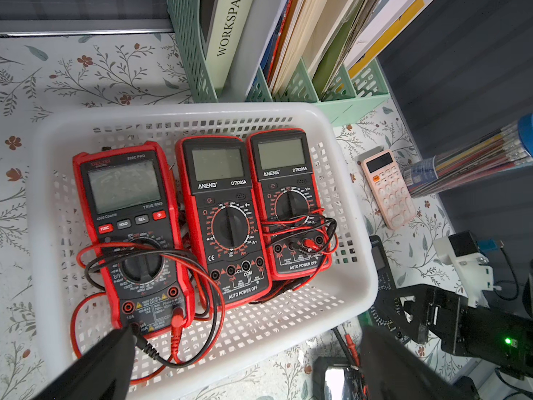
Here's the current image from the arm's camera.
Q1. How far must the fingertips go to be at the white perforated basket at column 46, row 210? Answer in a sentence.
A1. The white perforated basket at column 46, row 210 is located 8.6 inches from the end effector's fingertips.

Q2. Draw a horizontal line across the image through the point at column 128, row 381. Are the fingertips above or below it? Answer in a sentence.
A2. The fingertips appear above the point at column 128, row 381 in the image.

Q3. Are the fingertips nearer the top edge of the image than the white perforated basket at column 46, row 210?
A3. No.

